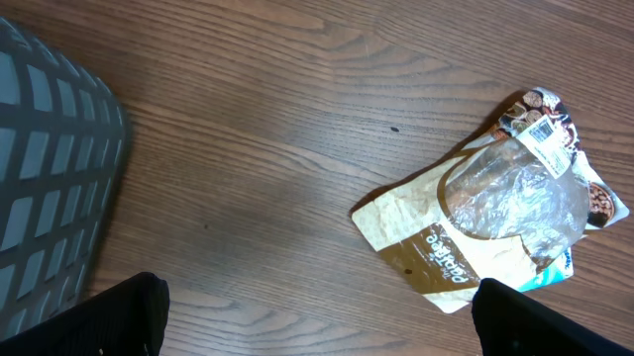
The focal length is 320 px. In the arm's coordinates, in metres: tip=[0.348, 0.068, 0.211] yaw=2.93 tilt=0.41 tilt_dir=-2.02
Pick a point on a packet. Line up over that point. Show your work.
Packet: at (489, 217)
Going straight down, the gripper lands at: (294, 201)
Gap right in the image ≈ 0.169 m
Gap up in the image ≈ -0.007 m
Image right, in the arm's axes = (cos(yaw), sin(yaw)) = (cos(2.93), sin(2.93)) = (-0.978, 0.210)
Image up, in the arm's axes = (-sin(yaw), cos(yaw)) = (-0.210, -0.978)
Move = gap right × image right + gap up × image up = 0.169 × (-0.978, 0.210) + (-0.007) × (-0.210, -0.978) = (-0.164, 0.042) m
Goal = tip + move = (0.348, 0.068) + (-0.164, 0.042) = (0.184, 0.110) m
Distance to move = √((-0.164)² + 0.042²) = 0.169 m
Lined up before moving (within 0.02 m)? 0.169 ≥ 0.02, so no
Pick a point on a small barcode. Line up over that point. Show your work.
Small barcode: at (540, 132)
Going straight down, the gripper lands at: (294, 201)
Gap right in the image ≈ 0.218 m
Gap up in the image ≈ 0.069 m
Image right, in the arm's axes = (cos(yaw), sin(yaw)) = (cos(2.93), sin(2.93)) = (-0.978, 0.210)
Image up, in the arm's axes = (-sin(yaw), cos(yaw)) = (-0.210, -0.978)
Move = gap right × image right + gap up × image up = 0.218 × (-0.978, 0.210) + 0.069 × (-0.210, -0.978) = (-0.228, -0.022) m
Goal = tip + move = (0.348, 0.068) + (-0.228, -0.022) = (0.120, 0.046) m
Distance to move = √((-0.228)² + (-0.022)²) = 0.229 m
Lined up before moving (within 0.02 m)? 0.229 ≥ 0.02, so no
